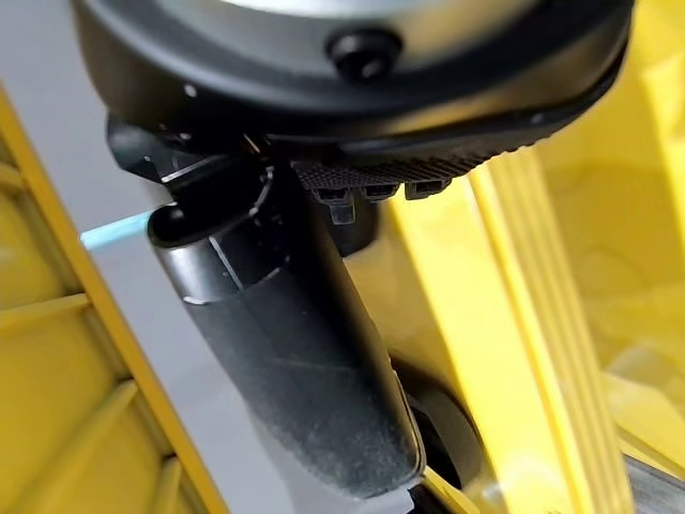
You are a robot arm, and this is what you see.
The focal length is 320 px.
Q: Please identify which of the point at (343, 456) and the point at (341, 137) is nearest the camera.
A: point at (341, 137)
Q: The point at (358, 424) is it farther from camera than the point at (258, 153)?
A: yes
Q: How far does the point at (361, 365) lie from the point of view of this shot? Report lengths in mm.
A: 79
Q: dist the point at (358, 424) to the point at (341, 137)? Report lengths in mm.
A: 70
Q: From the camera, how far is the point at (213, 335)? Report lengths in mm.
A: 70
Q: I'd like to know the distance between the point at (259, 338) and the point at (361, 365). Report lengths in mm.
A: 26
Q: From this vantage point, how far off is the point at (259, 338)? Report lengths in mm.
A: 68
